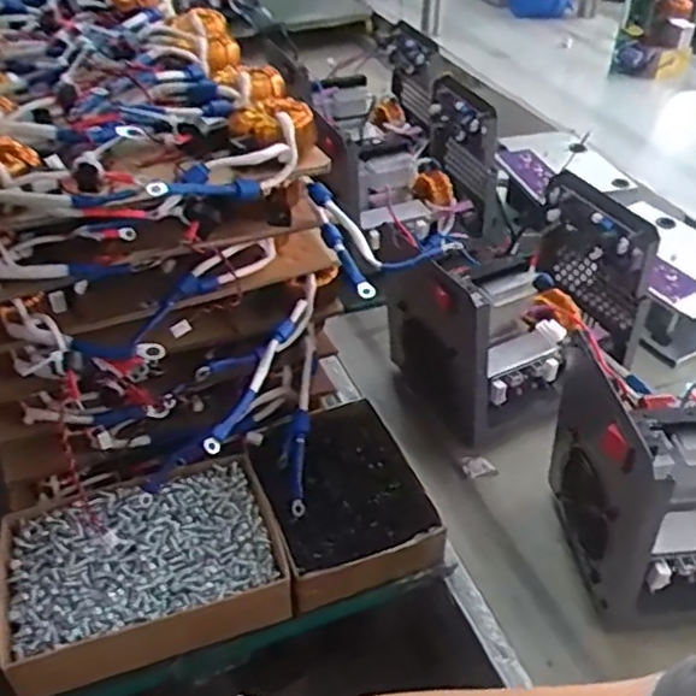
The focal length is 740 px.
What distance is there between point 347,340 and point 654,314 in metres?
0.356

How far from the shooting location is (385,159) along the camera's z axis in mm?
959

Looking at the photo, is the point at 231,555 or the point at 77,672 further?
the point at 231,555

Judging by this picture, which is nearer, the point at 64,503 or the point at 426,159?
the point at 64,503

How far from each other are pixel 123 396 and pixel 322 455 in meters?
0.190

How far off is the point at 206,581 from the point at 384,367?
13.98 inches

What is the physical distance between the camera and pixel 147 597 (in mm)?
560

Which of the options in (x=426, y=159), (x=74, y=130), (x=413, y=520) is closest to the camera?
(x=74, y=130)

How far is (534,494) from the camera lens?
2.248 feet

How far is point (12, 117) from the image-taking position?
528 mm

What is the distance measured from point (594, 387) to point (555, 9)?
1.526m

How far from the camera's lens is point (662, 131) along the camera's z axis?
1.551m

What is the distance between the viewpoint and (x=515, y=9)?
1884mm

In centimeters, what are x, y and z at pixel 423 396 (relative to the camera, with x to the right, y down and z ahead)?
(7.8, 5.1, 76.4)

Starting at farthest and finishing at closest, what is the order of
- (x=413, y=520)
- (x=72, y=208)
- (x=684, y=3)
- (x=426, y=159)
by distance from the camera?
(x=684, y=3) > (x=426, y=159) > (x=413, y=520) > (x=72, y=208)

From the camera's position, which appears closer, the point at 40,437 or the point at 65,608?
the point at 65,608

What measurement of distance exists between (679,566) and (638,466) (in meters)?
0.126

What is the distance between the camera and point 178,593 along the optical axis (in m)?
0.568

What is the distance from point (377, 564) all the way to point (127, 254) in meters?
0.306

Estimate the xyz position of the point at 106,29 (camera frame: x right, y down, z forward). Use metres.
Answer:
(-0.228, -0.300, 0.695)

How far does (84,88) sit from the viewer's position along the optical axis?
57.7cm

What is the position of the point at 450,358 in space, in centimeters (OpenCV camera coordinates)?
(9.3, 0.9, 66.8)

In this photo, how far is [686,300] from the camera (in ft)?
2.650
